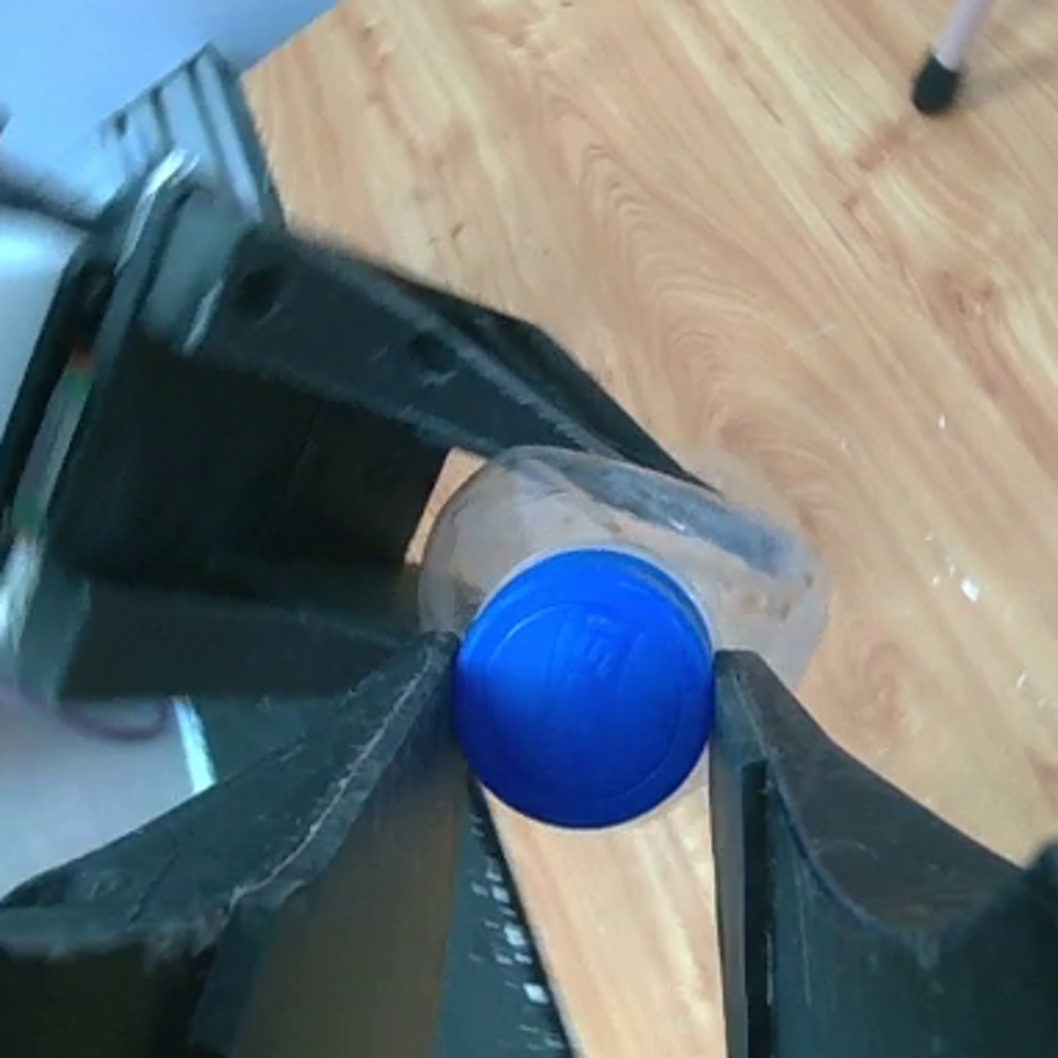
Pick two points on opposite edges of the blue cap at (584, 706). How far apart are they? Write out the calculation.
Physical size ≈ 3.3 cm
Opposite edges: (584, 549), (584, 826)
Size in pixels = 826 − 549 = 277 px
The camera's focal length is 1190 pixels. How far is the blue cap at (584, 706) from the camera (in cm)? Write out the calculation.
Depth = focal length × physical size ÷ size in pixels = 1190 × 3.3 ÷ 277 = 14.2 cm
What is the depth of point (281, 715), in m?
0.545
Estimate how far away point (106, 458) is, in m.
0.181
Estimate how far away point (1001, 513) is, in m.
0.447
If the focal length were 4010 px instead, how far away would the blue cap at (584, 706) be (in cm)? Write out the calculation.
Depth = focal length × physical size ÷ size in pixels = 4010 × 3.3 ÷ 277 = 47.8 cm
